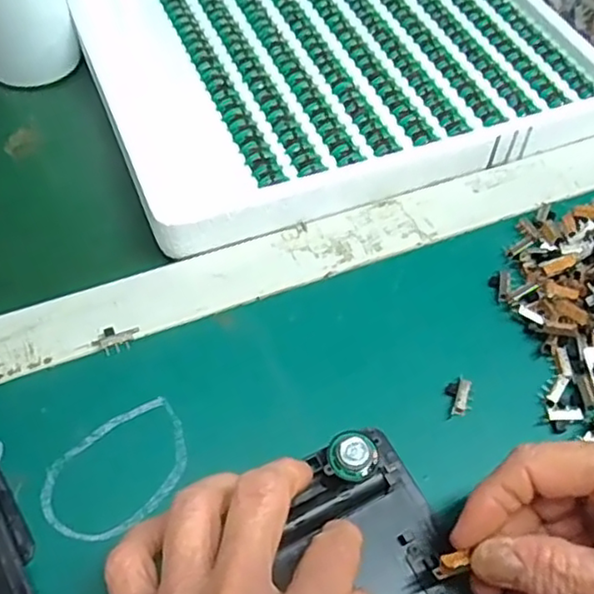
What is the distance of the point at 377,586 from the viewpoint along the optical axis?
0.262 m

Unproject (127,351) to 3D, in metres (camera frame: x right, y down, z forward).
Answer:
(-0.083, 0.027, 0.322)

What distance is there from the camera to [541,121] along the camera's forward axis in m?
0.416

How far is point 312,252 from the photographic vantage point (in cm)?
36.3

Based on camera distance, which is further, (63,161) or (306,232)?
(63,161)

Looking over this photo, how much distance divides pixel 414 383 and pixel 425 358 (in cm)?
1.6

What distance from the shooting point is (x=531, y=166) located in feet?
1.347

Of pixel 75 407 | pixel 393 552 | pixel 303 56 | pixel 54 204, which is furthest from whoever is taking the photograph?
pixel 303 56

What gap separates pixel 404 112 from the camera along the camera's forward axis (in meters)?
0.410

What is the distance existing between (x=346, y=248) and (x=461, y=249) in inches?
2.60

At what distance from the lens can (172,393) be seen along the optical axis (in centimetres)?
30.9

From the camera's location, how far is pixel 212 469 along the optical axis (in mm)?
291

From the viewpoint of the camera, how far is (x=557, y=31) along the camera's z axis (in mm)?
456

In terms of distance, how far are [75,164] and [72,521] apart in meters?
0.228

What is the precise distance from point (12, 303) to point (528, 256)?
279 millimetres

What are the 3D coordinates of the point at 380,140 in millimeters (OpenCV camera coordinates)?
(51, -95, 394)

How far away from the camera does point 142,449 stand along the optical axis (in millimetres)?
296

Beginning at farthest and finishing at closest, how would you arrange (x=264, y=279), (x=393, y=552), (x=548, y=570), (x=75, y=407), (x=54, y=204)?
(x=54, y=204)
(x=264, y=279)
(x=75, y=407)
(x=393, y=552)
(x=548, y=570)

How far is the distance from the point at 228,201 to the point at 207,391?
0.354 ft

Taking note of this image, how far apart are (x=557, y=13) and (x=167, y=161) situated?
301mm

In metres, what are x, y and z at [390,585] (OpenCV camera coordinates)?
(0.038, 0.118, 0.262)

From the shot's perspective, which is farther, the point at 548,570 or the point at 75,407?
the point at 75,407

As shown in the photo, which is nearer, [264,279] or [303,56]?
[264,279]
